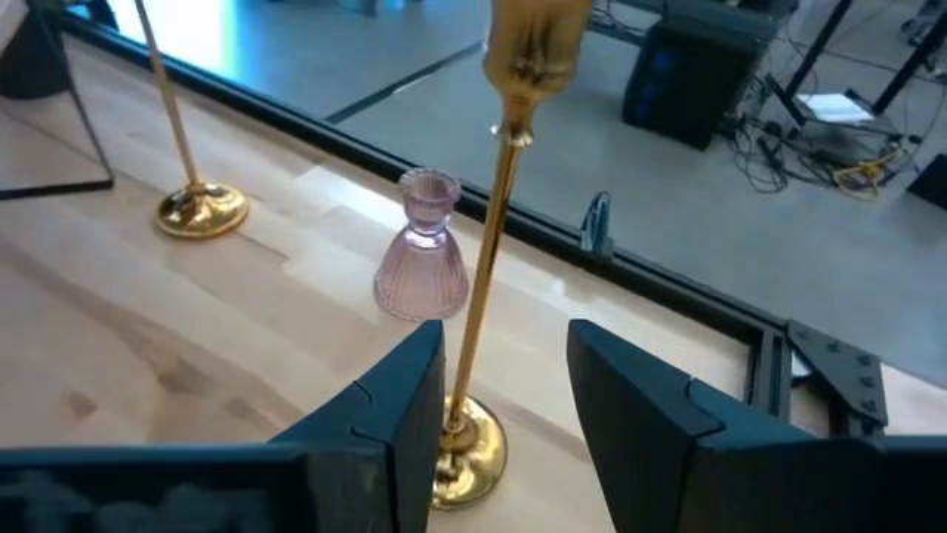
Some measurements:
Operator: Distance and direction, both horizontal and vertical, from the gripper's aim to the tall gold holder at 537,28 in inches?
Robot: right: 0.1 inches, then up: 2.6 inches
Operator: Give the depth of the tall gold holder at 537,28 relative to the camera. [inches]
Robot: approx. 4.1 inches
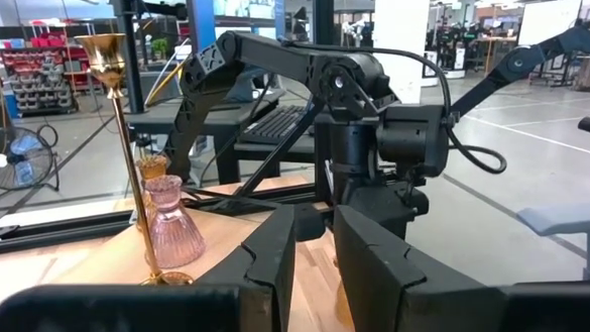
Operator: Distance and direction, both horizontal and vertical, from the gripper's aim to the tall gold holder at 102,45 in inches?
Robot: left: 5.5 inches, then up: 2.1 inches
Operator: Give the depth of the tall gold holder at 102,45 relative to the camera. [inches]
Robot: approx. 9.0 inches
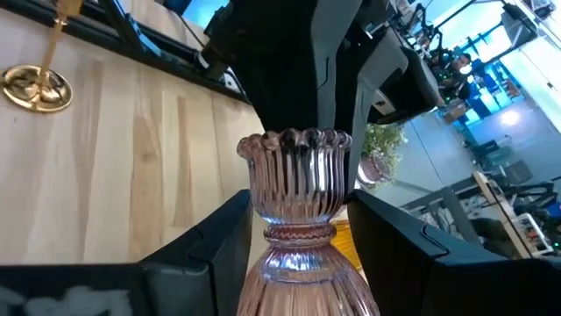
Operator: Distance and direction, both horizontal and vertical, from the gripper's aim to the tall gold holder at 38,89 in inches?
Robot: left: 11.5 inches, then up: 0.5 inches
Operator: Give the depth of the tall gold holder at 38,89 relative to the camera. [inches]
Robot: approx. 12.9 inches
